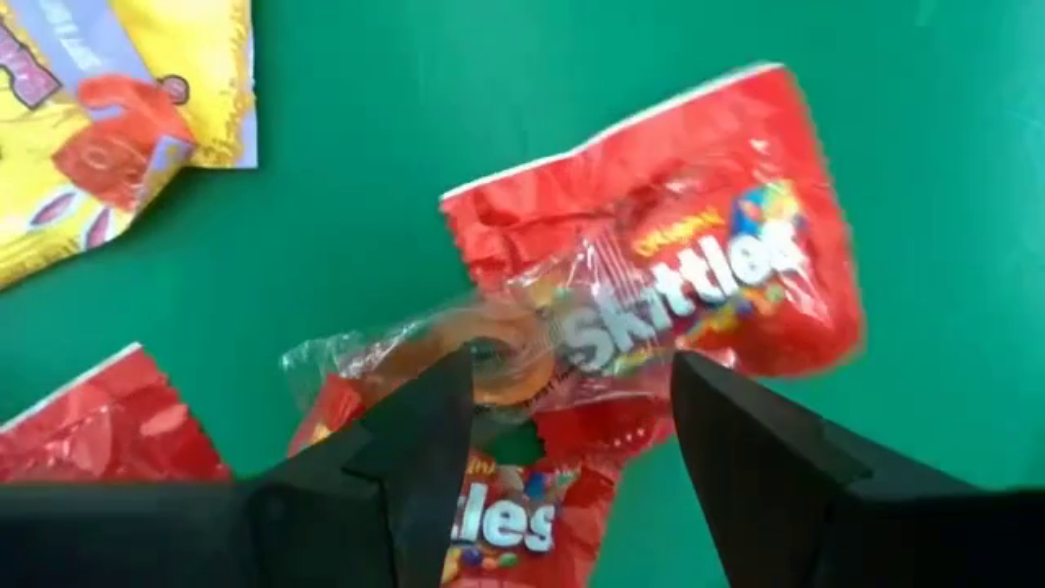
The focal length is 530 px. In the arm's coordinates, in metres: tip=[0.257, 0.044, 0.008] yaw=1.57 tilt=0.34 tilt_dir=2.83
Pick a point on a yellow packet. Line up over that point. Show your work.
Yellow packet: at (121, 106)
Where the gripper would land: (566, 376)
Gap right in the image ≈ -0.085 m
Gap up in the image ≈ 0.052 m
Image right, in the arm's axes = (cos(yaw), sin(yaw)) = (cos(1.57), sin(1.57)) = (0.001, 1.000)
Image up, in the arm's axes = (-sin(yaw), cos(yaw)) = (-1.000, 0.001)
Move = gap right · image right + gap up · image up = -0.085 · (0.001, 1.000) + 0.052 · (-1.000, 0.001) = (-0.052, -0.085) m
Target = tip + move = (0.257, 0.044) + (-0.052, -0.085) = (0.205, -0.041) m
Length of the move = √((-0.052)² + (-0.085)²) = 0.100 m
Lined up before moving (within 0.02 m)? 0.100 ≥ 0.02, so no
